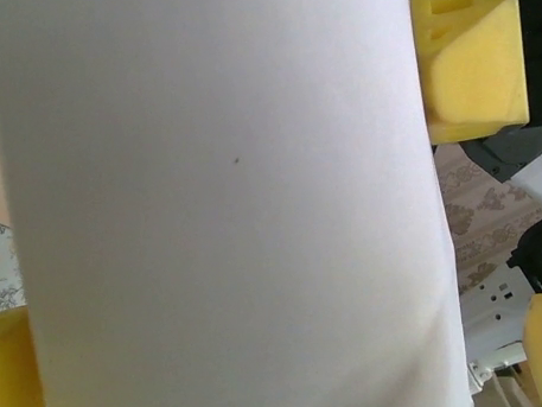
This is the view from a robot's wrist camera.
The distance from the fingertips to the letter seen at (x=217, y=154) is 45 millimeters.
